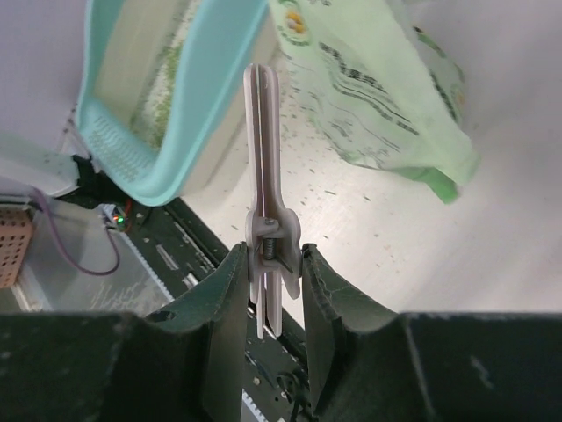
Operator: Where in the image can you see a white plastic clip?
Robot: column 262, row 149
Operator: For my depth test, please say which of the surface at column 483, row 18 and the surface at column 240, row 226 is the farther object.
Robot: The surface at column 240, row 226
